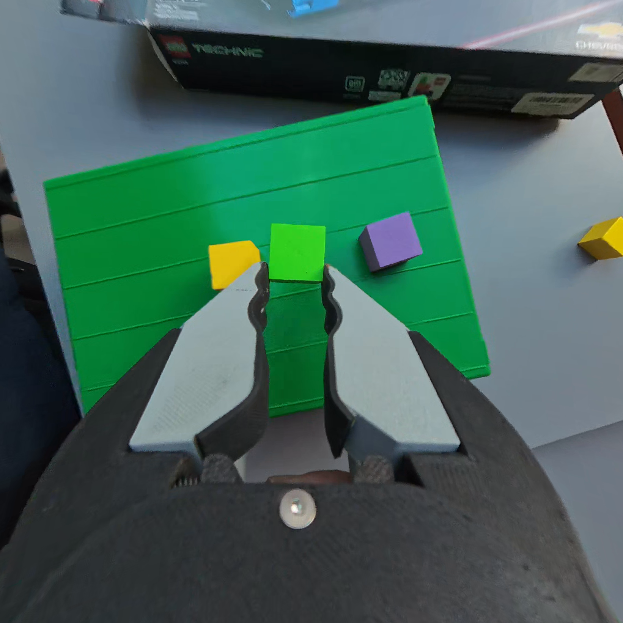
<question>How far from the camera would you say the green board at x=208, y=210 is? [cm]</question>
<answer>19.4 cm</answer>
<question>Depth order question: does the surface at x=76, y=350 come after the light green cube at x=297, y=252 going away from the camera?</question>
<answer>Yes</answer>
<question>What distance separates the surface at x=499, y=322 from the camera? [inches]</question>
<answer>11.9 in</answer>
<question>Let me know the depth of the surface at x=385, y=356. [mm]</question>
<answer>87 mm</answer>
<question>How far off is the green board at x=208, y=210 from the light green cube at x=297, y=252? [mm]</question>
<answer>95 mm</answer>
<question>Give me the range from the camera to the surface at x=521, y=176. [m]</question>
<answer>0.302 m</answer>
